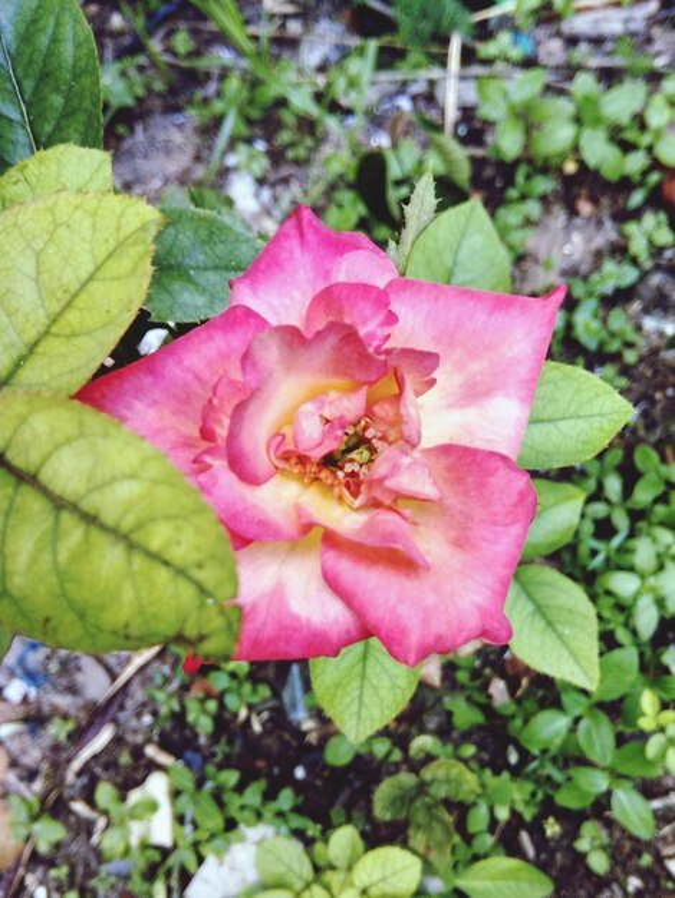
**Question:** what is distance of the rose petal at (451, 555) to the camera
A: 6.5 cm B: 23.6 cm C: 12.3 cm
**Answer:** B

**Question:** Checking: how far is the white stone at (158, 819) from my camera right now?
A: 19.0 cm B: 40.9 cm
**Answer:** B

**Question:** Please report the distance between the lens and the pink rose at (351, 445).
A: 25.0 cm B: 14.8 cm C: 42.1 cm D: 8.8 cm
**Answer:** A

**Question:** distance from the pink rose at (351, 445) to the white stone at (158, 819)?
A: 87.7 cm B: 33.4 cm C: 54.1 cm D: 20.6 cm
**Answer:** D

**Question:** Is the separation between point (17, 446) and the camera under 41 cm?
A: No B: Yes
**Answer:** B

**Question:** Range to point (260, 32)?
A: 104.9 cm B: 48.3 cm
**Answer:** B

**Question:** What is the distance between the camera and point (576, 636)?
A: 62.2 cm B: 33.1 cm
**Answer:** B

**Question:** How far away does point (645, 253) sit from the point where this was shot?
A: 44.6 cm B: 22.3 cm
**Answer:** A

